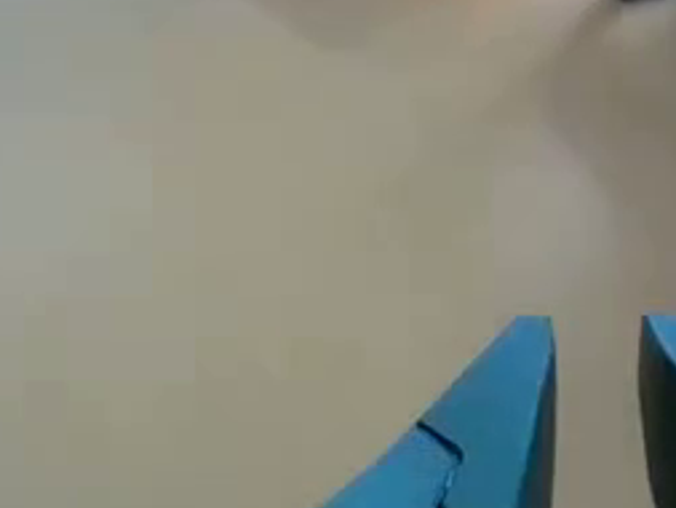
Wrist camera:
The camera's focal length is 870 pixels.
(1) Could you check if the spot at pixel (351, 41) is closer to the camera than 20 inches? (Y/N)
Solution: Y
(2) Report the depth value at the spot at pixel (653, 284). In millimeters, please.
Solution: roughly 204 millimeters
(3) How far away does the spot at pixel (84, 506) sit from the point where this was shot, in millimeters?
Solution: roughly 193 millimeters
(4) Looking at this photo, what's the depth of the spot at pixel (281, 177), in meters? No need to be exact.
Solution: roughly 0.25 meters
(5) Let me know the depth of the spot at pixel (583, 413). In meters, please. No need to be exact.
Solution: roughly 0.18 meters
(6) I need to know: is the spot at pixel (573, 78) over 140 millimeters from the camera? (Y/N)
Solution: Y
